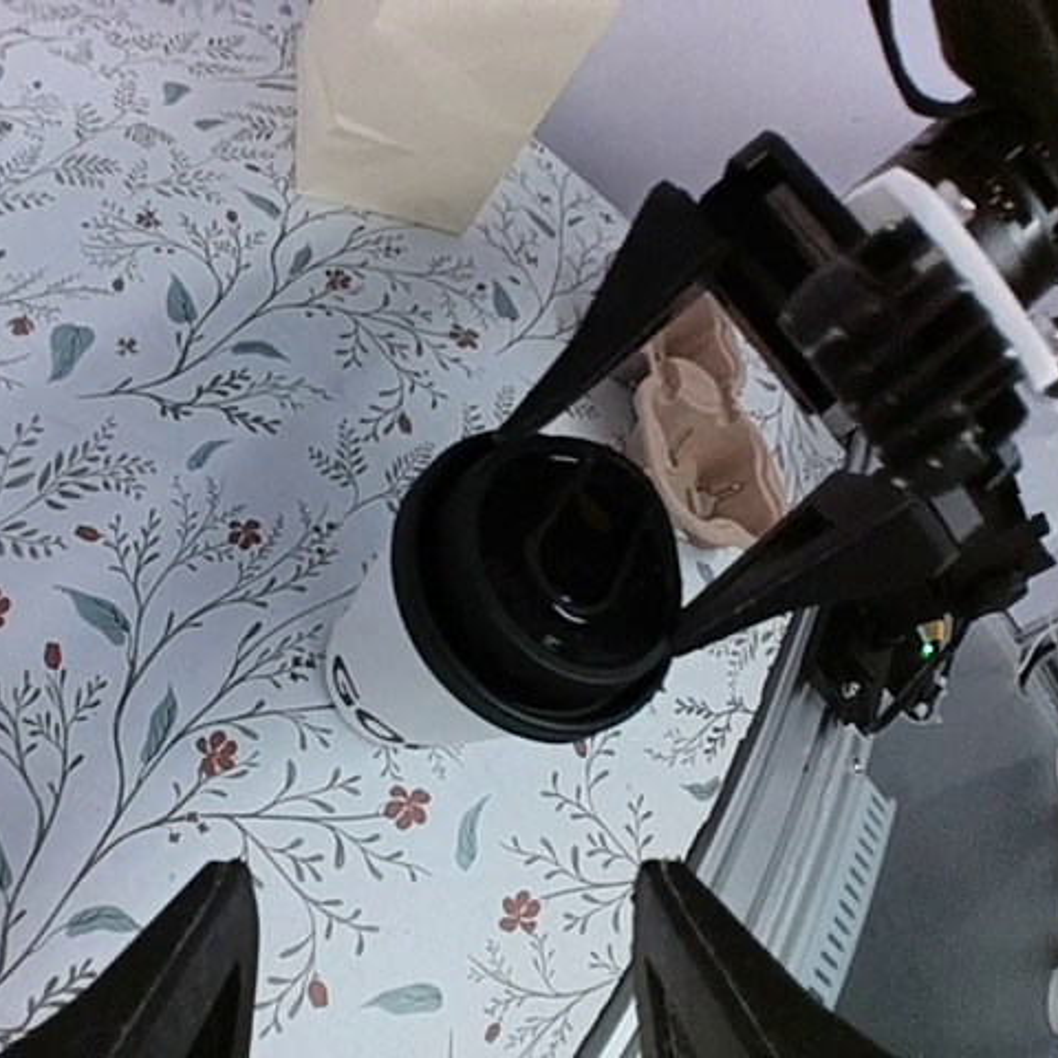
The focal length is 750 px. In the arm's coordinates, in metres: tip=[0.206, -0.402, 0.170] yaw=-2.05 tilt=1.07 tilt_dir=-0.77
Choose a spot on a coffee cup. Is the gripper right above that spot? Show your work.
Coffee cup: at (378, 662)
Spot straight below the gripper: (217, 910)
Offset right in the picture ≈ 0.027 m
Offset up in the picture ≈ 0.073 m
Picture right, in the arm's axes = (cos(yaw), sin(yaw)) = (cos(-2.05), sin(-2.05)) = (-0.461, -0.887)
Picture up, in the arm's axes = (-sin(yaw), cos(yaw)) = (0.887, -0.461)
Move = offset right * picture right + offset up * picture up = 0.027 * (-0.461, -0.887) + 0.073 * (0.887, -0.461) = (0.052, -0.058) m
Goal = tip + move = (0.206, -0.402) + (0.052, -0.058) = (0.258, -0.460) m
Distance to move = sqrt(0.052^2 + (-0.058)^2) = 0.078 m
Lined up (within 0.02 m)? 0.078 >= 0.02, so no
